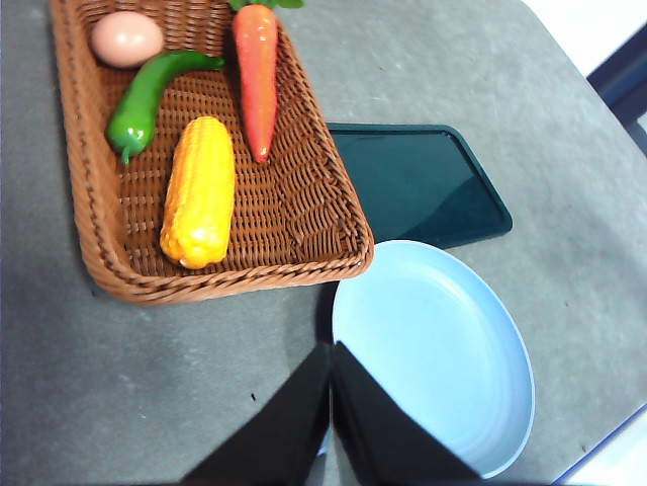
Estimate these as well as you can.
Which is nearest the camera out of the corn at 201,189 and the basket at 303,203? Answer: the corn
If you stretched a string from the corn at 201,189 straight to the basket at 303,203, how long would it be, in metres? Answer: 0.099 metres
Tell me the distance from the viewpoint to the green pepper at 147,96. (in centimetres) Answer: 36.0 centimetres
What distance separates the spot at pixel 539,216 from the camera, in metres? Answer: 0.608 metres
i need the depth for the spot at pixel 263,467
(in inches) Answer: 2.7 inches
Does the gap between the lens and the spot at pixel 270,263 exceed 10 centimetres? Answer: yes
